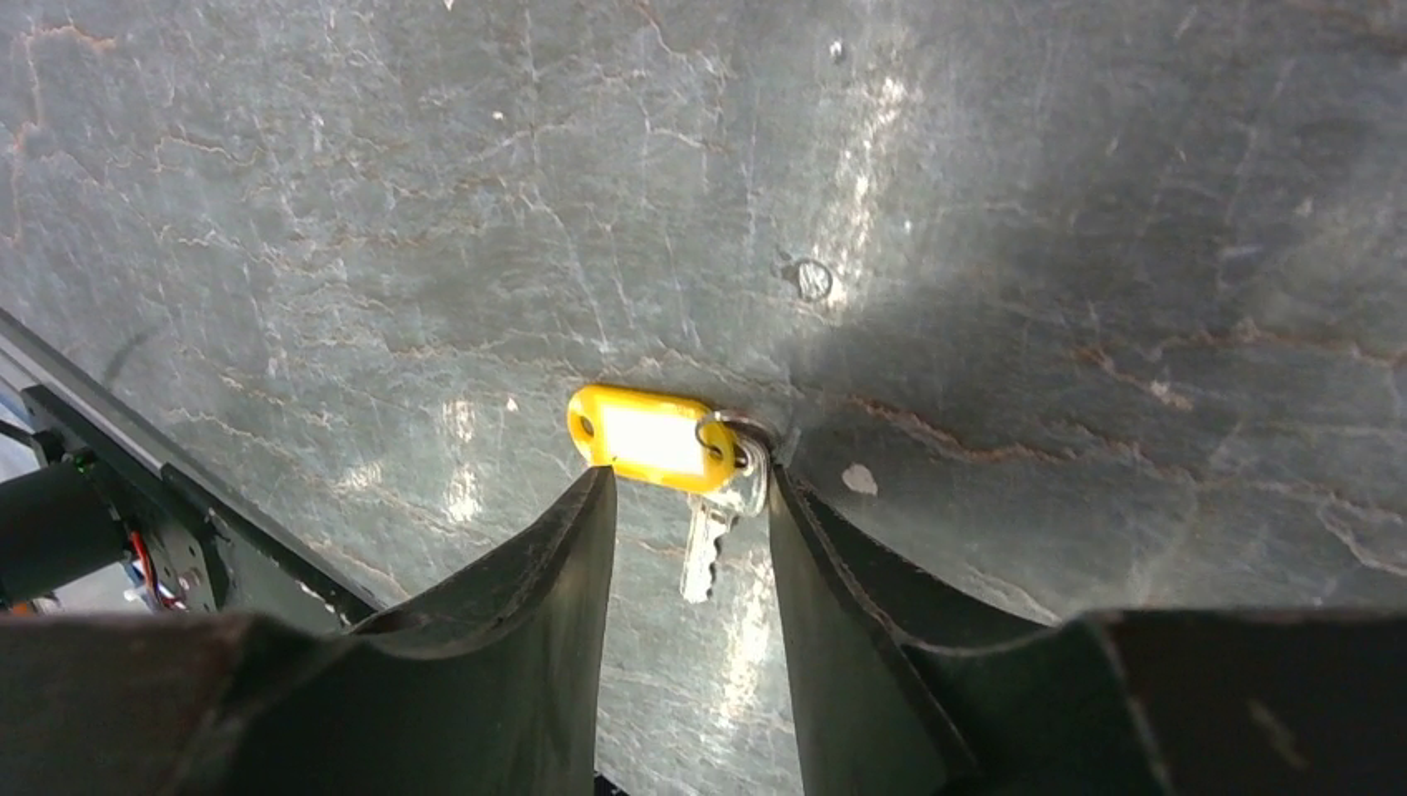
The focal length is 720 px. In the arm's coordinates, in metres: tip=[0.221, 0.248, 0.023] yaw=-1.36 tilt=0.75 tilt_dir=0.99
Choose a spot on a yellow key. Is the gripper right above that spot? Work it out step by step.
Yellow key: pixel (651, 436)
Going straight down, the gripper lands at: (712, 468)
Error right in the picture ≈ -0.017 m
Error up in the picture ≈ 0.004 m
Picture right, in the arm's axes = (cos(yaw), sin(yaw)) = (cos(-1.36), sin(-1.36)) = (0.209, -0.978)
Picture up, in the arm's axes = (-sin(yaw), cos(yaw)) = (0.978, 0.209)
Move = error right * picture right + error up * picture up = -0.017 * (0.209, -0.978) + 0.004 * (0.978, 0.209) = (0.000, 0.017) m
Target = tip + move = (0.221, 0.248) + (0.000, 0.017) = (0.221, 0.265) m
Length of the move = sqrt(0.000^2 + 0.017^2) = 0.017 m
Lined up (within 0.02 m)? 0.017 < 0.02, so yes
